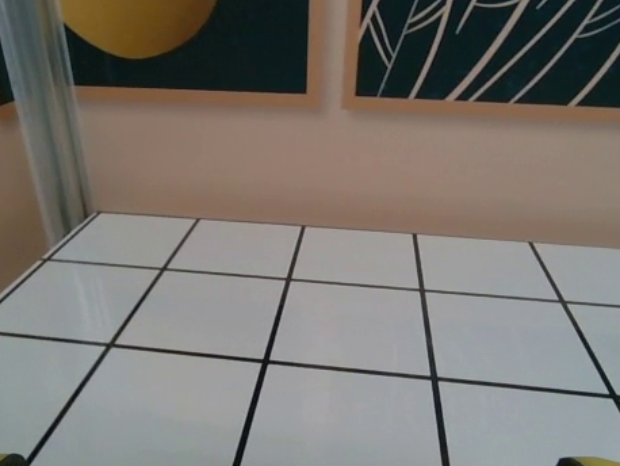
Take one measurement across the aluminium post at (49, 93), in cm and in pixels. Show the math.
Real size ≈ 5.3 cm
Edges: (15, 102), (73, 88)
Size in pixels = sqrt((73 - 15)^2 + (102 - 88)^2) = 60 px
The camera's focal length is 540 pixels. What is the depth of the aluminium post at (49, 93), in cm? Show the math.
Distance = focal length * real size / size in pixels = 540 * 5.3 / 60 = 47.7 cm
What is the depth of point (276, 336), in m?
0.349
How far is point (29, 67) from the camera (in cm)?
44.1
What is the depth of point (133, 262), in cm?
43.5
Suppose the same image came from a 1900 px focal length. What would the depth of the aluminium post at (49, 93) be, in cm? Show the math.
Distance = focal length * real size / size in pixels = 1900 * 5.3 / 60 = 167.8 cm
